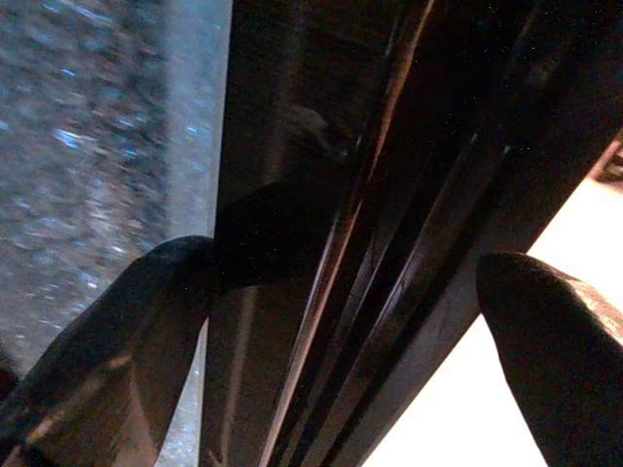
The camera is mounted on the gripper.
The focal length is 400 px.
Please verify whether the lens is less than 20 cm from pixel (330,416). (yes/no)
Yes
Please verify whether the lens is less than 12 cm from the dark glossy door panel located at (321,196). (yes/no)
Yes
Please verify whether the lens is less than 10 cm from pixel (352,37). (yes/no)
Yes
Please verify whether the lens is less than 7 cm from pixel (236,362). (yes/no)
No
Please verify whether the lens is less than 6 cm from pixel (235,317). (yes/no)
No
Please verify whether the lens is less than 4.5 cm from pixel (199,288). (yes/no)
No
